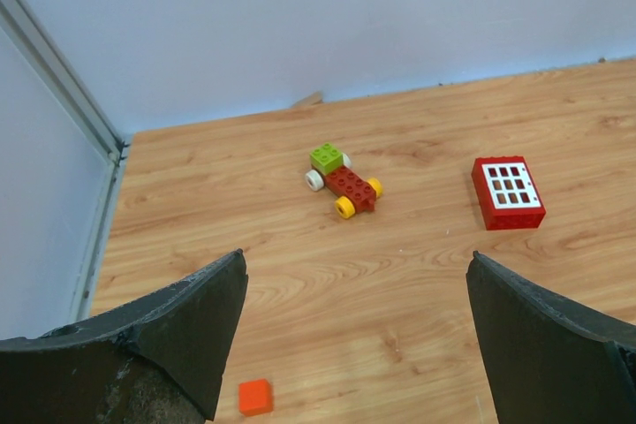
gripper has to go right for the orange cube? No
